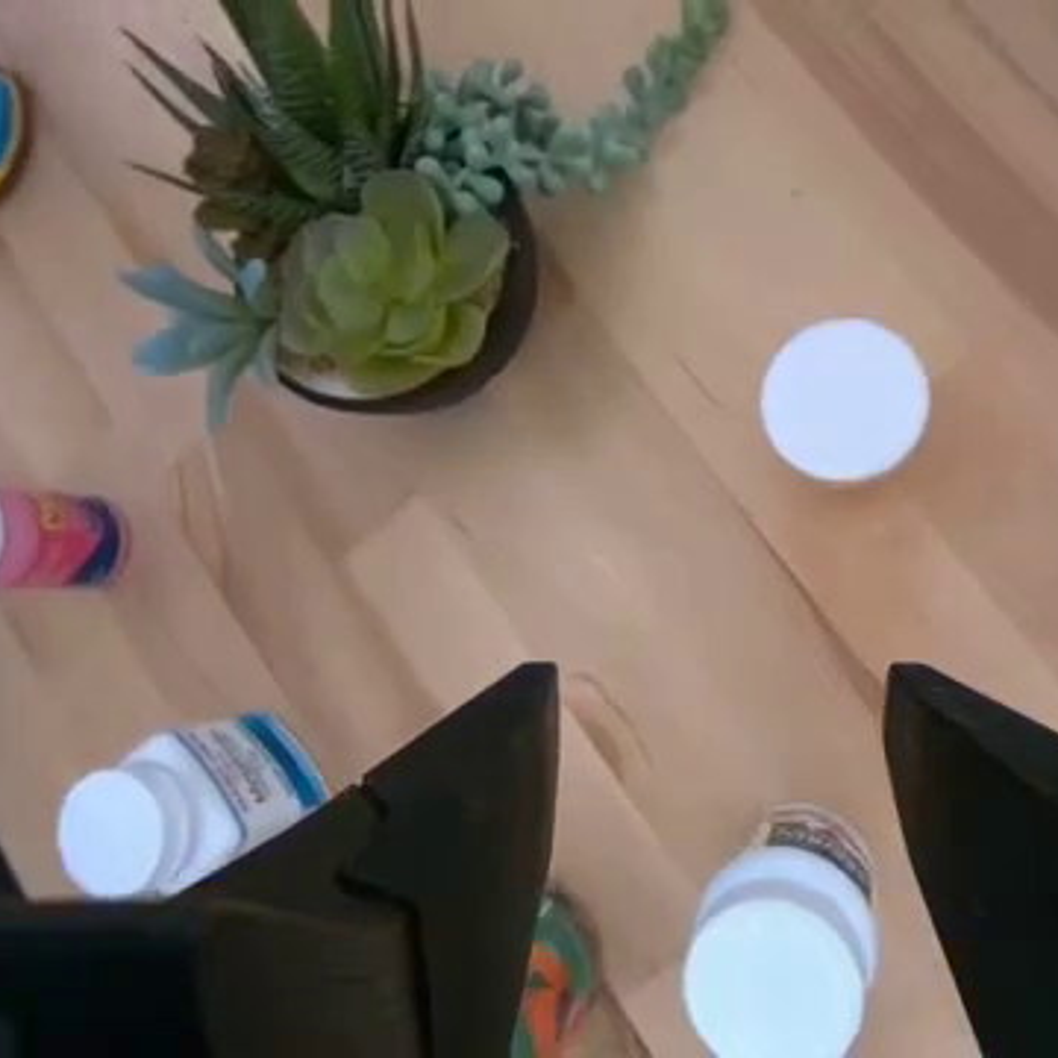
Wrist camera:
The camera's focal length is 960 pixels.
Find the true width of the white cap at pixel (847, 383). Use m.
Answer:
around 0.045 m
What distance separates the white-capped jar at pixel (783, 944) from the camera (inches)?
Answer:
around 9.0 in
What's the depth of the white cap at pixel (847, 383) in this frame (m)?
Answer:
around 0.259 m
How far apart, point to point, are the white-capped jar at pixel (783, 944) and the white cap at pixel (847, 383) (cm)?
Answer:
around 14.5 cm
